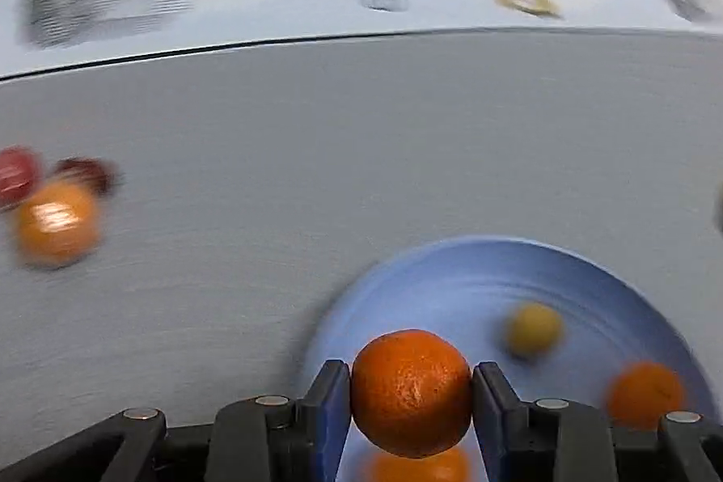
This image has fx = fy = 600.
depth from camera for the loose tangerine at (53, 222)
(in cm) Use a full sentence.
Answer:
The range from the camera to the loose tangerine at (53, 222) is 23.7 cm.
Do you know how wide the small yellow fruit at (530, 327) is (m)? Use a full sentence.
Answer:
Side to side, the width of the small yellow fruit at (530, 327) is about 0.028 m.
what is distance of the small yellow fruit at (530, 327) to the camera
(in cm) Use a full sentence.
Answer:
The camera sees the small yellow fruit at (530, 327) at a depth of 27.5 cm.
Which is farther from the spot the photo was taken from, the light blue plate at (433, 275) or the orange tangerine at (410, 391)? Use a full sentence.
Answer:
Of the light blue plate at (433, 275) and the orange tangerine at (410, 391), the one with the larger depth is the light blue plate.
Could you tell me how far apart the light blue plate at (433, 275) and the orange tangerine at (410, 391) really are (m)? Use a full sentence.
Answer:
The orange tangerine at (410, 391) lies at a distance from the light blue plate at (433, 275) of about 0.145 m.
